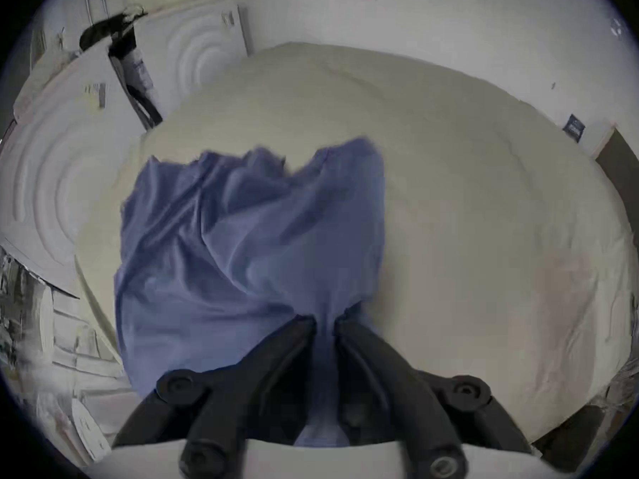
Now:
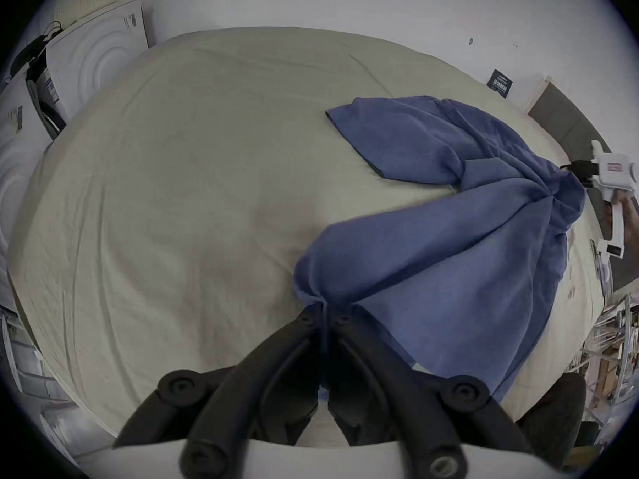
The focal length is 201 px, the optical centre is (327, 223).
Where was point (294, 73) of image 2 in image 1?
[476, 147]
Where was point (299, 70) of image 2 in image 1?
[477, 142]
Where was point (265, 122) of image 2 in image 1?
[490, 211]
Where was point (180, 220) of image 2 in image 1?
[467, 300]
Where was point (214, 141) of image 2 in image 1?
[465, 225]
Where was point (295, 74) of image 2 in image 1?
[478, 148]
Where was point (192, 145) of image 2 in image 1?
[447, 224]
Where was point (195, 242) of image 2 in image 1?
[480, 317]
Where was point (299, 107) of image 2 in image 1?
[502, 197]
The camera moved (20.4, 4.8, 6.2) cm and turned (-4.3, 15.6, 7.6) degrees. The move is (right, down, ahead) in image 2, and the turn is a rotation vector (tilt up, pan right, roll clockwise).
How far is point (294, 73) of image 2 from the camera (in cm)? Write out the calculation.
In image 1: (476, 147)
Lens distortion: too large to triangulate
Estimated depth ≈ 24.7 cm
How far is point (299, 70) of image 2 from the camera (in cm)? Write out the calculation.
In image 1: (477, 142)
Lens distortion: too large to triangulate
Estimated depth ≈ 25.5 cm
